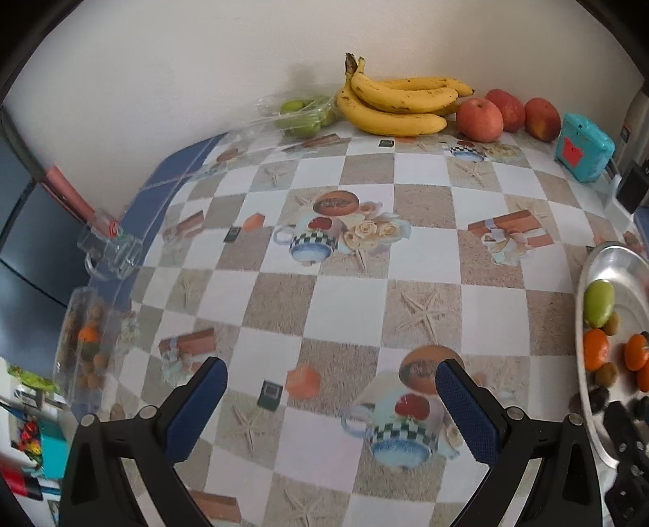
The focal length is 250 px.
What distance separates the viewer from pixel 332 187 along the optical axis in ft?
0.974

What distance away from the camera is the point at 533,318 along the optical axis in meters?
0.158

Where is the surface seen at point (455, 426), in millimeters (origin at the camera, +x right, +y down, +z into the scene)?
(97, 118, 137)

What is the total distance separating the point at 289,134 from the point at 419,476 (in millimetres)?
499

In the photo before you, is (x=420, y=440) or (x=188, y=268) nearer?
(x=420, y=440)

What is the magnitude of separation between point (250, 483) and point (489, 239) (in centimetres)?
31.6

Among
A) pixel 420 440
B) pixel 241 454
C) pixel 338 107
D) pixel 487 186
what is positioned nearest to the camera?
pixel 420 440

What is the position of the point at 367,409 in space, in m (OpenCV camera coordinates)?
(0.032, 0.109, 0.163)

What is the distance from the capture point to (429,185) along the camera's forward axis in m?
0.260

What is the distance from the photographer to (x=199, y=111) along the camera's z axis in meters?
0.483

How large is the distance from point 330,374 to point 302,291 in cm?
8.2

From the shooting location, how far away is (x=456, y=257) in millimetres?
209

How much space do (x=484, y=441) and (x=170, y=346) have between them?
0.984ft

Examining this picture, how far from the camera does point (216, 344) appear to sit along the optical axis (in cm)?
22.7

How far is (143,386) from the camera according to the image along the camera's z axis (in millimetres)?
222

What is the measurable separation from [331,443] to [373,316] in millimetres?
110

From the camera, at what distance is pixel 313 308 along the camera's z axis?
0.221 meters

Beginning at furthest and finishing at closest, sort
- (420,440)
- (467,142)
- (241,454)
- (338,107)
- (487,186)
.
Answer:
(338,107) > (467,142) > (487,186) > (241,454) > (420,440)

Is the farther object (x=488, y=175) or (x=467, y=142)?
(x=467, y=142)

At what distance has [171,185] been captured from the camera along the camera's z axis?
46.1 centimetres

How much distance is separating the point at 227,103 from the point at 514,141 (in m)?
0.572

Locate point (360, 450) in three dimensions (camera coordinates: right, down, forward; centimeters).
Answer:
(2.6, 13.7, 14.6)

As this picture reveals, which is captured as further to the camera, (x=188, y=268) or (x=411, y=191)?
(x=188, y=268)
